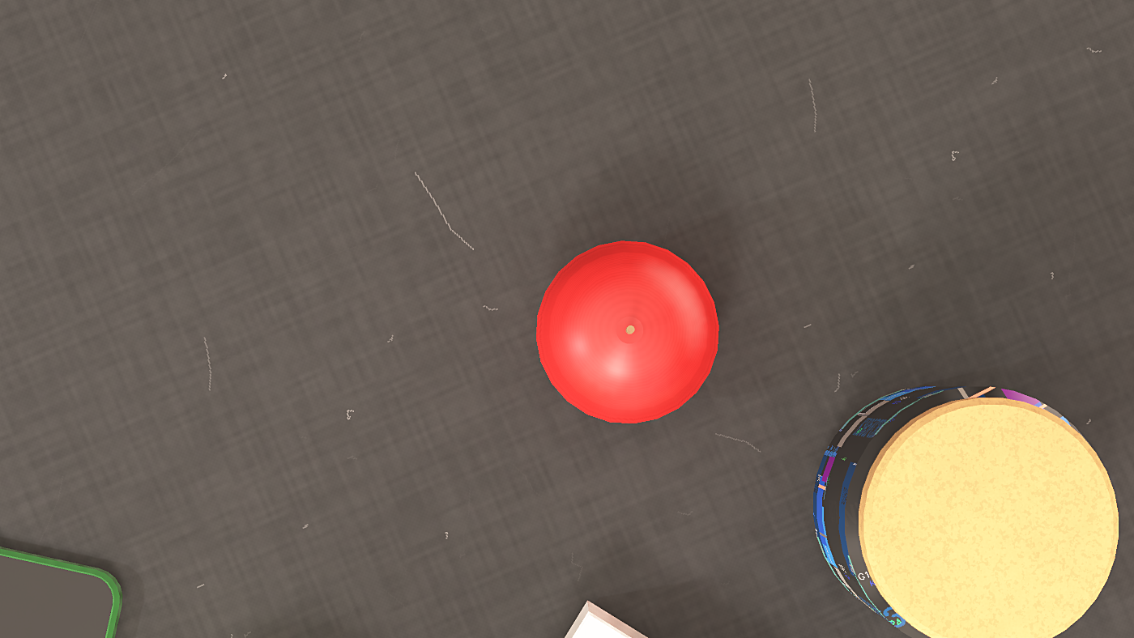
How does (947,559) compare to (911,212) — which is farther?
(911,212)

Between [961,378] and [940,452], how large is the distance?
11.5 centimetres

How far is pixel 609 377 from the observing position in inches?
27.01

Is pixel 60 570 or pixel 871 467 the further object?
pixel 60 570

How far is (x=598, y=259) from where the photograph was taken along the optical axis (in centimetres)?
69.5

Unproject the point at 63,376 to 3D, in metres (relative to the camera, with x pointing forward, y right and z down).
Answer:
(0.738, -0.172, 0.020)

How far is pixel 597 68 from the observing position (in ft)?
2.432

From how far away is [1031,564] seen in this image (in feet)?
2.056

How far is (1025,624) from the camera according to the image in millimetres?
626

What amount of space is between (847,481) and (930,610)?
49mm

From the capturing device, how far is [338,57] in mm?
741

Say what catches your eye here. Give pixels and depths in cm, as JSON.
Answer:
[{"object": "jar", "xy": [966, 513], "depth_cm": 62.7}]

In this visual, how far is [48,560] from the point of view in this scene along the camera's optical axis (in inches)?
28.71

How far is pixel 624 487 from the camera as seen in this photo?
0.737m

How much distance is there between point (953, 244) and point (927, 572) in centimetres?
15.3

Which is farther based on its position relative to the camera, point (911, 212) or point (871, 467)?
point (911, 212)

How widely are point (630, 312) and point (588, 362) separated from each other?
0.021m

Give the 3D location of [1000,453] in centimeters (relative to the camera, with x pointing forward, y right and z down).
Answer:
(62.8, 12.6, 3.9)
